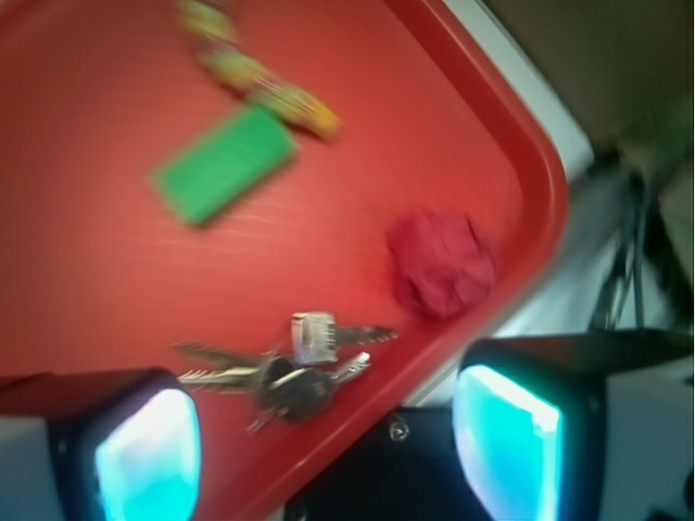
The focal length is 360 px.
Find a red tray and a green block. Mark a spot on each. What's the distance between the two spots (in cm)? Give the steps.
Red tray: at (106, 281), depth ~ 16.9 cm
Green block: at (252, 143), depth ~ 17.3 cm
Offset across the image ~ 9.7 cm
Depth offset = 17.3 - 16.9 = 0.4 cm
Total distance = sqrt(offset across the image**2 + depth offset**2) = sqrt(9.7**2 + 0.4**2) = 9.7 cm
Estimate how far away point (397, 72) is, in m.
0.196
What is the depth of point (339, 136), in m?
0.189
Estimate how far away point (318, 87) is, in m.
0.189
